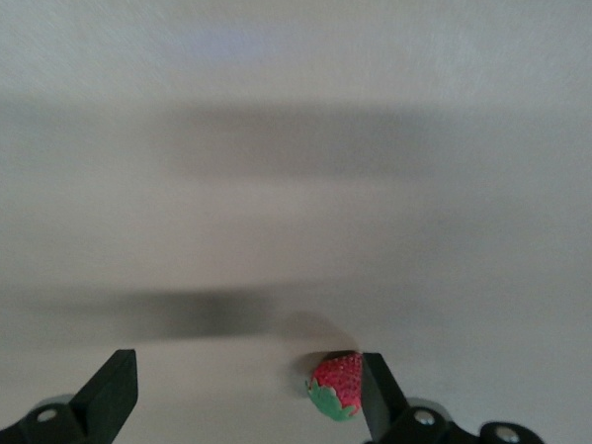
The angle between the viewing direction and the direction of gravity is 23 degrees.
